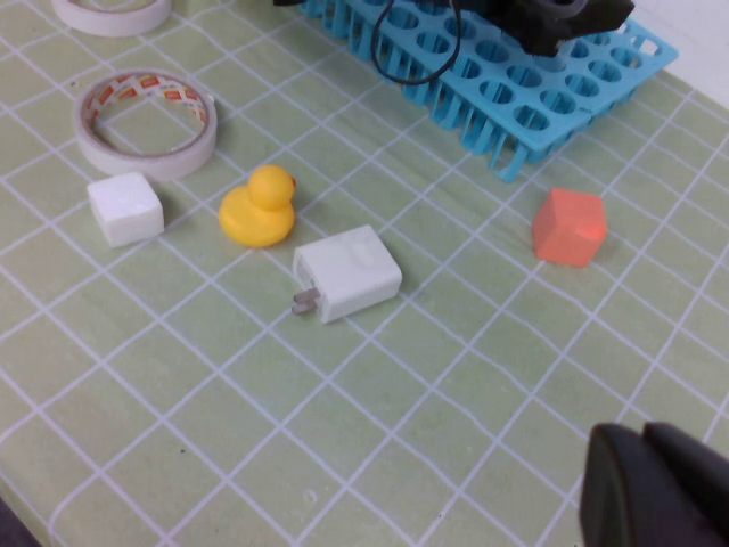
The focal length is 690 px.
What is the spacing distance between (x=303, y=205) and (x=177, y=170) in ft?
0.287

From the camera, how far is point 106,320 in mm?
400

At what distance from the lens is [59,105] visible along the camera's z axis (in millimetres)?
486

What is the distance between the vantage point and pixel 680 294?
0.497 m

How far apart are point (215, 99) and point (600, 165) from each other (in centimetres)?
30.8

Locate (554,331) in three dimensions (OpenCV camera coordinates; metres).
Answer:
(0.131, 0.032, 0.457)

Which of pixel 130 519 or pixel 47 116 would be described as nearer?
pixel 130 519

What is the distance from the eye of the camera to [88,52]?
1.705 ft

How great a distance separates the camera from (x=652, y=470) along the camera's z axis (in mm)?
95

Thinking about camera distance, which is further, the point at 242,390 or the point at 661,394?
the point at 661,394

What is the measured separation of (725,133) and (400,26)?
1.001 feet

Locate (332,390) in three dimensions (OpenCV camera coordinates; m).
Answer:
(-0.014, 0.063, 0.401)

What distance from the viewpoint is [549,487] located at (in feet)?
1.294

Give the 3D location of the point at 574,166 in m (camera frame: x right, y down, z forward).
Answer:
(0.175, -0.093, 0.553)

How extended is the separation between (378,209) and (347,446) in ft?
0.586

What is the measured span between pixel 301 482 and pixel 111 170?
0.240 metres

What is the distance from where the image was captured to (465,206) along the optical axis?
505 mm

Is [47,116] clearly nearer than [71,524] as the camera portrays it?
No

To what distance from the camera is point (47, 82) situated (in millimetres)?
495

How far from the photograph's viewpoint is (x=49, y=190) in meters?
0.444

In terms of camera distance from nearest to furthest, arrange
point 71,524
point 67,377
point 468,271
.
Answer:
1. point 71,524
2. point 67,377
3. point 468,271

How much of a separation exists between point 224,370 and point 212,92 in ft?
0.767

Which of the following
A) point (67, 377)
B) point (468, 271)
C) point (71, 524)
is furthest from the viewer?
point (468, 271)
